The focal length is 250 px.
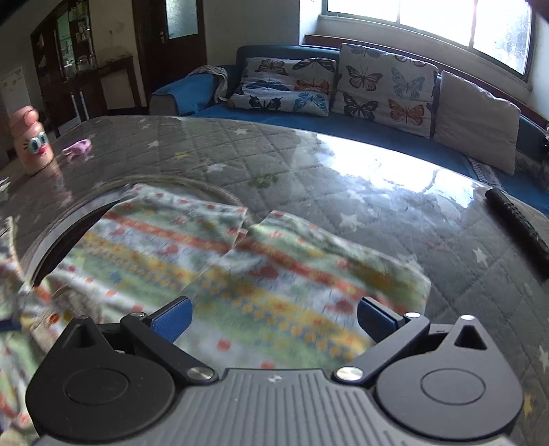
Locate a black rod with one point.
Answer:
(518, 223)

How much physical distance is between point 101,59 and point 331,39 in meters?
2.457

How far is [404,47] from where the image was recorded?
1481 mm

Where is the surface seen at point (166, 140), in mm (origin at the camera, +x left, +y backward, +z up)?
(177, -369, 158)

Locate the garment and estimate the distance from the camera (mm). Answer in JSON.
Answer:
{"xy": [240, 274], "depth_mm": 188}

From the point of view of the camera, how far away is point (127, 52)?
1741mm

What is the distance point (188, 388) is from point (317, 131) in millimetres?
1248

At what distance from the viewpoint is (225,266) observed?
0.640 ft

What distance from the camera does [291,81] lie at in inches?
53.05

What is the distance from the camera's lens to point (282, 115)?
1.276 m

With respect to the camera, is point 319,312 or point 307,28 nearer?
point 319,312

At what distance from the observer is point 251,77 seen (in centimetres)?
140.9

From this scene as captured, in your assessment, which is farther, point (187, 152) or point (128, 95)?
point (128, 95)

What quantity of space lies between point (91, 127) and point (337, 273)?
2.188 ft

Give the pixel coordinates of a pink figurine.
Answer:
[33,144]

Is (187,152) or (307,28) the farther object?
(307,28)

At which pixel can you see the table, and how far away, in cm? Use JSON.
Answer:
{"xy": [309, 165], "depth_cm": 30.5}

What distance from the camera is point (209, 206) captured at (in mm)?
249

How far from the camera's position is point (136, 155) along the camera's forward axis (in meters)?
0.340

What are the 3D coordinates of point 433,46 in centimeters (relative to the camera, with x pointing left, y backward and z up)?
(-134.7, -135.8, 161.1)

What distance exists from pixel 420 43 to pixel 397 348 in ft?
8.019
